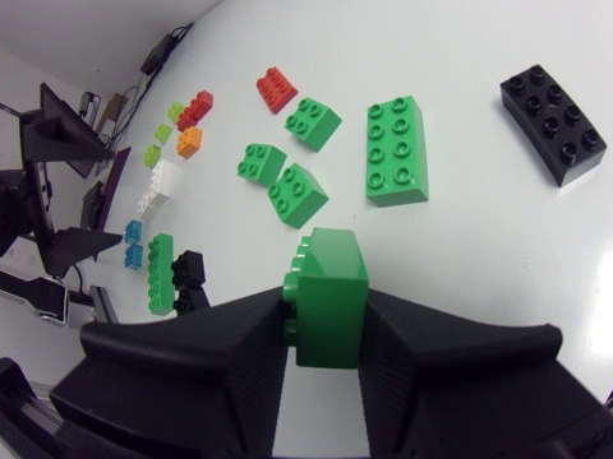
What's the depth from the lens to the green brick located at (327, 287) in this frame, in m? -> 0.080 metres
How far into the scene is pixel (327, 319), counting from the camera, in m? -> 0.082 metres
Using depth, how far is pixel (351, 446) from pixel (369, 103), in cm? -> 23.3 centimetres
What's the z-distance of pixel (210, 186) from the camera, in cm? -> 30.9 centimetres
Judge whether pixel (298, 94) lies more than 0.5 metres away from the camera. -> no
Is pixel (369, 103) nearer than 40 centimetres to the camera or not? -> yes
